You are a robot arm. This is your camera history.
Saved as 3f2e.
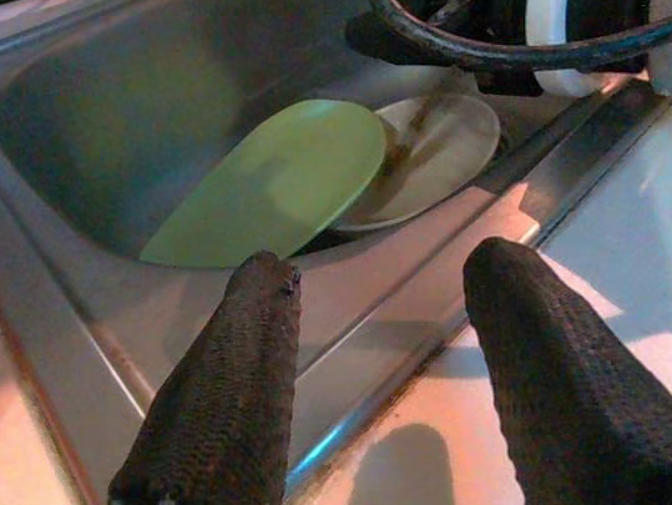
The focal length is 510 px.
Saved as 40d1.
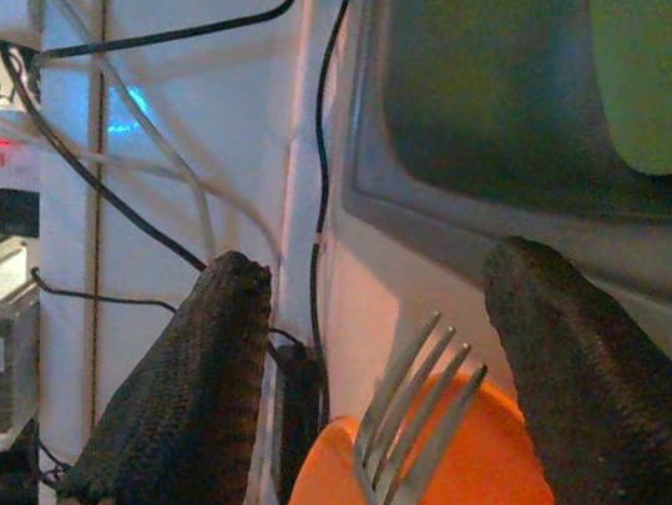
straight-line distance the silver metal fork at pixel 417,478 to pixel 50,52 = 35.7 centimeters.
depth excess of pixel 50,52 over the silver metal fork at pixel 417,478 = 20.4 centimeters.
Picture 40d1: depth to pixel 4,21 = 36.3 centimeters.
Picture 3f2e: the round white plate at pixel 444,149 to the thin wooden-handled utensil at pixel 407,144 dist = 3.8 centimeters.
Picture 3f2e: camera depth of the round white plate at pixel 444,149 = 40.4 centimeters.
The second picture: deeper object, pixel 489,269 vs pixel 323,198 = Pixel 323,198.
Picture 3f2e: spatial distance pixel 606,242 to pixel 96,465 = 16.1 centimeters.
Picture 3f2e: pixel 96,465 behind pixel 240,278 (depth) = 3.4 centimeters.
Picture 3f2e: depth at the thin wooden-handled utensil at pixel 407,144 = 43.0 centimeters.
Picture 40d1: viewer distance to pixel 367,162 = 36.2 centimeters.
